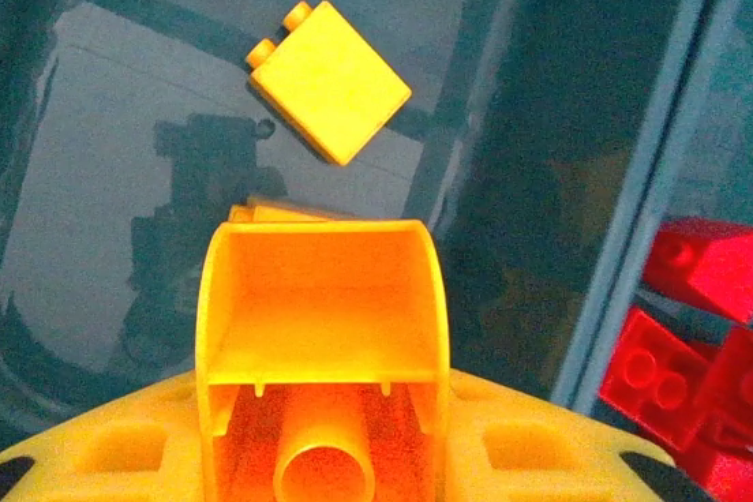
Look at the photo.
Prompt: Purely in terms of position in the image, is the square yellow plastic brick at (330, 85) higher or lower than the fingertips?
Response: higher

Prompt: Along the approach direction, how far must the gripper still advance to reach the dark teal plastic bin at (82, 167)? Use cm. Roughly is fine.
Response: 8 cm

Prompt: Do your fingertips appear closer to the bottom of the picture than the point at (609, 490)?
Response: no

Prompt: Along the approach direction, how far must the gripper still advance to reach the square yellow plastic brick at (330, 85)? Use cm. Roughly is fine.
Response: 9 cm

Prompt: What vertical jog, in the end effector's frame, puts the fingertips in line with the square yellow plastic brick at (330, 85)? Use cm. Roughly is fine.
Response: up: 3 cm

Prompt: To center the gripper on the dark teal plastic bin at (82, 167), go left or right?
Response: left

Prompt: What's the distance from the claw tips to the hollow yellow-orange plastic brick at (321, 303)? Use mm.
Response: 17 mm

